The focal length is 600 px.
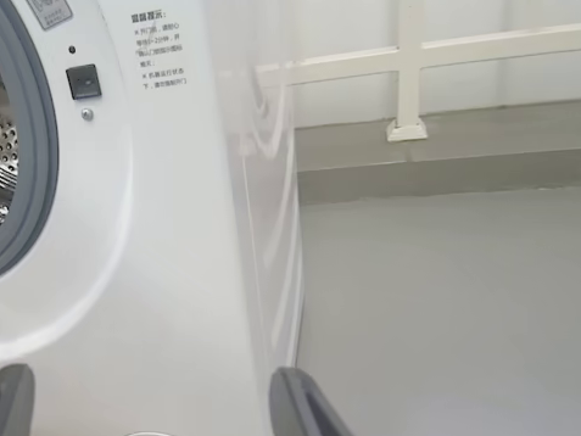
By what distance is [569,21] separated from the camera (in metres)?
1.343

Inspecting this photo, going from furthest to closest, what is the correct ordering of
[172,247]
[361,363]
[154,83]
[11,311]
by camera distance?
[361,363] > [11,311] > [172,247] > [154,83]

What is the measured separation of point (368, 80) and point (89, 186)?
1.050 m

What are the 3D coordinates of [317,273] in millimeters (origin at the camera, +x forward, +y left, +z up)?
(1092, -43, -97)

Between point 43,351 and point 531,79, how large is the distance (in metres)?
1.244

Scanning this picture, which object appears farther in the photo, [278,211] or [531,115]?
[531,115]

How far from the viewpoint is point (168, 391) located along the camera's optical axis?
53.2 cm

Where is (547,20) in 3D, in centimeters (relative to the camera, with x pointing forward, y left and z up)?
(134.4, -45.8, 35.5)

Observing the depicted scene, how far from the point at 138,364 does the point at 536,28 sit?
1103 mm

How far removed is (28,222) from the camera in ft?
1.584

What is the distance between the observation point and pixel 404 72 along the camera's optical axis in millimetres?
1345

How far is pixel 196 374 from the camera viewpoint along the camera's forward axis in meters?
0.519

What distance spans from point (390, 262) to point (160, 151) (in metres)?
0.735

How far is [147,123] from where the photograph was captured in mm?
423

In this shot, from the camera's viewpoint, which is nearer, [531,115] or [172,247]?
[172,247]

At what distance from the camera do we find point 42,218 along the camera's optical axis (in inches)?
19.14

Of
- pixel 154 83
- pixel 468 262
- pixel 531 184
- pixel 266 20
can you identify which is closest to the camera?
pixel 154 83

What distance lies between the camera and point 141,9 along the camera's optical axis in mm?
392

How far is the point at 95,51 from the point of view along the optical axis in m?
0.421

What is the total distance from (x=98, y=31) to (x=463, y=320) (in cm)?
70.0

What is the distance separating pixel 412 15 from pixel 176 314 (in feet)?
3.187

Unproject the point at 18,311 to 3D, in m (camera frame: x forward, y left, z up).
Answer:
(0.527, 0.254, -0.083)
